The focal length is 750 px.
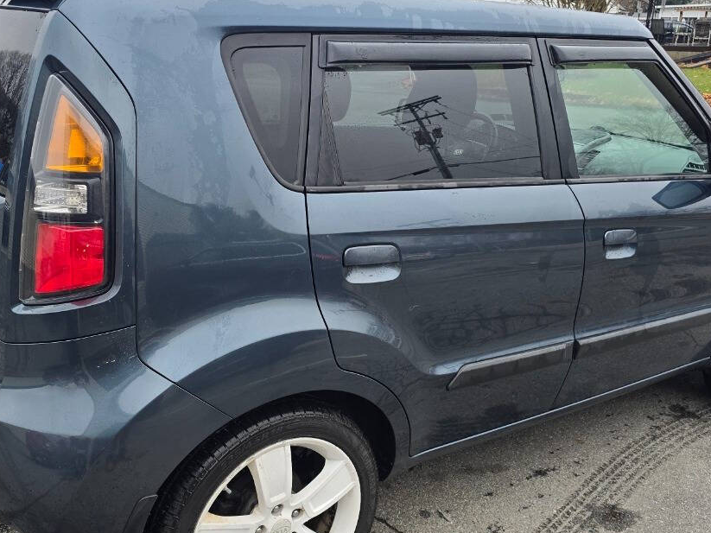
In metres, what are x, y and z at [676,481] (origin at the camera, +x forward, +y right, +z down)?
(3.15, 1.35, 0.90)

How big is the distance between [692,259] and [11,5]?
2589mm

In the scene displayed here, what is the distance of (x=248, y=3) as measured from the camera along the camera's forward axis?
2.06 m

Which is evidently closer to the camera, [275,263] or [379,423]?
[275,263]

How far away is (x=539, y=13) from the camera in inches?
107

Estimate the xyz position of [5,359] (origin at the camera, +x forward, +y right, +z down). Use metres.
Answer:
(1.84, -0.86, 0.23)

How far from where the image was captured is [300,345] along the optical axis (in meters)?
2.03

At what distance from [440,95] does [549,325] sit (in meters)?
0.90

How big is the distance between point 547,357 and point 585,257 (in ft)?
1.24

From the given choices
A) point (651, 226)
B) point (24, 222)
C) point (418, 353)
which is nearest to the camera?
point (24, 222)

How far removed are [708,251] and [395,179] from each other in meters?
1.58

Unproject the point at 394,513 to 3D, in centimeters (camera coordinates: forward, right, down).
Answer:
(287, 15, 95)

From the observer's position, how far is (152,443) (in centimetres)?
184

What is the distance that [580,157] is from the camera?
2769 mm

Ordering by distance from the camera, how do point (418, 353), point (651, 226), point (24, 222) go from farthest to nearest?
point (651, 226), point (418, 353), point (24, 222)

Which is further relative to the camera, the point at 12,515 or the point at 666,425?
the point at 666,425

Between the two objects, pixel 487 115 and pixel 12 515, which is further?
pixel 487 115

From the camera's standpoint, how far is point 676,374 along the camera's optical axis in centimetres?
337

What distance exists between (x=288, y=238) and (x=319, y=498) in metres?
0.81

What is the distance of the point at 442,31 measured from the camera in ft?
7.96

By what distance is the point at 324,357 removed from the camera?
82.2 inches

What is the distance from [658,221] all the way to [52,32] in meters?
2.19

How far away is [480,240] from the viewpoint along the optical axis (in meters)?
2.42
